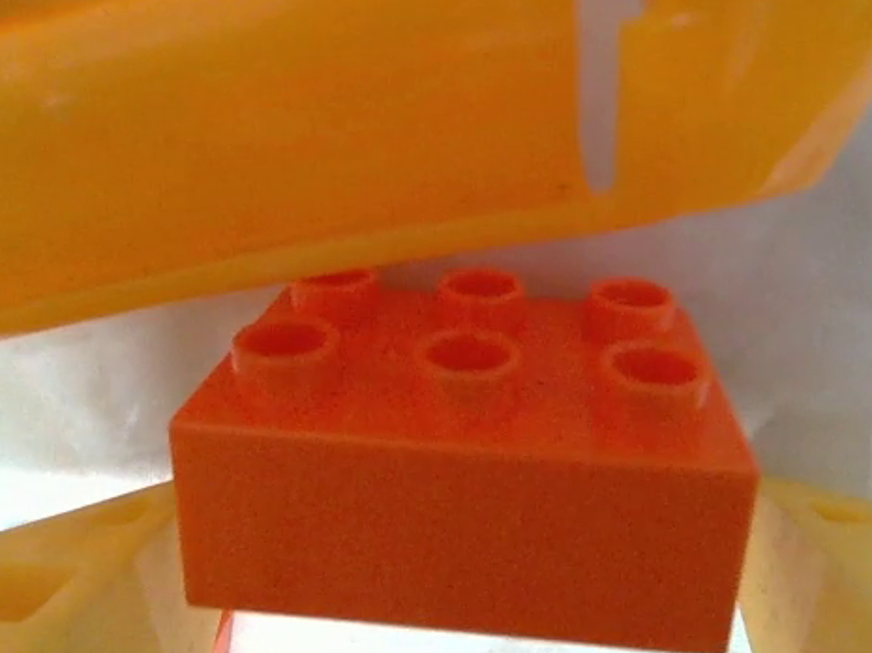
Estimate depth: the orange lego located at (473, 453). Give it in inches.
2.3
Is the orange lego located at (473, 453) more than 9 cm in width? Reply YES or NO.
NO.
